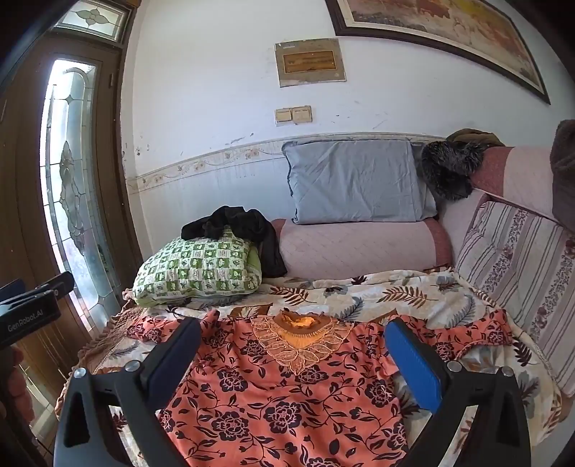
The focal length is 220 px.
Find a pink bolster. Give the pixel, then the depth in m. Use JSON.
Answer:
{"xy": [359, 248], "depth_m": 0.799}

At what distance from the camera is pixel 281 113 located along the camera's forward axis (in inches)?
35.38

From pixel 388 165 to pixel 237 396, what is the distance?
3.161 feet

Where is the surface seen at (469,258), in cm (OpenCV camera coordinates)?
(67.0, 1.8, 62.9)

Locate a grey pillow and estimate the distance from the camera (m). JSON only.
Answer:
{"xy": [356, 180], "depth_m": 0.850}

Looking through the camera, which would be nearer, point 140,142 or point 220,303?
point 220,303

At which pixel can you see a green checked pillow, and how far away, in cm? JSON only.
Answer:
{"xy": [198, 273], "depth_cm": 69.8}

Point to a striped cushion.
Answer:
(518, 266)

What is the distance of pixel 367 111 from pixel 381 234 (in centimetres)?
60.3

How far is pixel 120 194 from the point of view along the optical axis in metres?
0.977

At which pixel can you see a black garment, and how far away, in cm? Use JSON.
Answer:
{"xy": [234, 225], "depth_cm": 84.8}

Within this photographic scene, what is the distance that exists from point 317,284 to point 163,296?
563 mm

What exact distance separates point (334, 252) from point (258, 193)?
48.7 centimetres

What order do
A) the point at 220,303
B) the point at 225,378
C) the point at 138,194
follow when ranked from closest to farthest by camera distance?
1. the point at 225,378
2. the point at 220,303
3. the point at 138,194

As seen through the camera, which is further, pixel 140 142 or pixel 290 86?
pixel 140 142

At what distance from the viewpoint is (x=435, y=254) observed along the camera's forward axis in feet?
2.443

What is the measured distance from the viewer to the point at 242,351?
51.2 cm

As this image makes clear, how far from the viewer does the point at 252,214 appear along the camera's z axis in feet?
2.795

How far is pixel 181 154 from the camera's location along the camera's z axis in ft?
3.328

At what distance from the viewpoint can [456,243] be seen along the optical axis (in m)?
0.740

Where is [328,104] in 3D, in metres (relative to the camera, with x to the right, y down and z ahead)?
(0.174, -0.704, 0.858)

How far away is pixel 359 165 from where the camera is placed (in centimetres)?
84.1

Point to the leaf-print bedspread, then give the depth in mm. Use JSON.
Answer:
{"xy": [395, 291], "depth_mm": 686}
